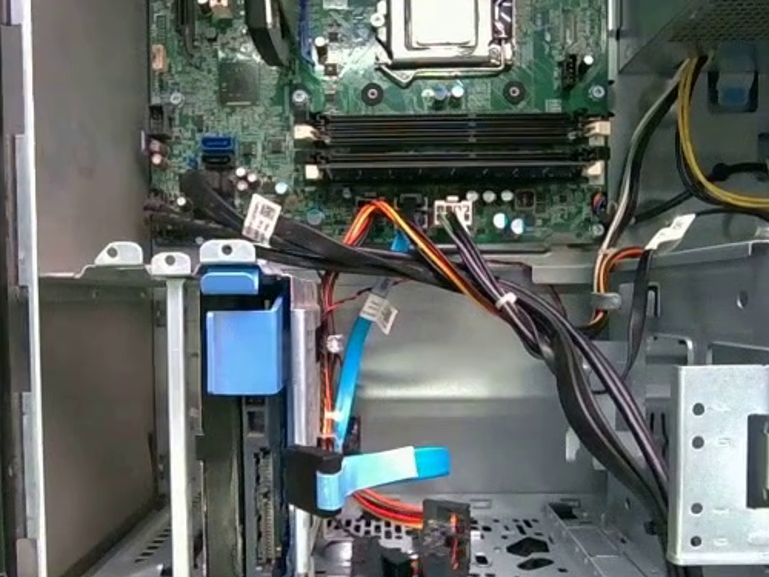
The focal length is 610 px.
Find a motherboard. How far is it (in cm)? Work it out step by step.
Position in the image: (426, 79)
Opposite edges: (151, 97), (608, 97)
Apparent size = 608 - 151 = 457 px
Actual size ~ 24.4 cm
Depth = focal length * actual size / apparent size = 610 * 24.4 / 457 = 32.6 cm
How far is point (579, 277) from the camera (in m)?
0.33
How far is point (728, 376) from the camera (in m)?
0.18
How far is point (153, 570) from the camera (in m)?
0.23
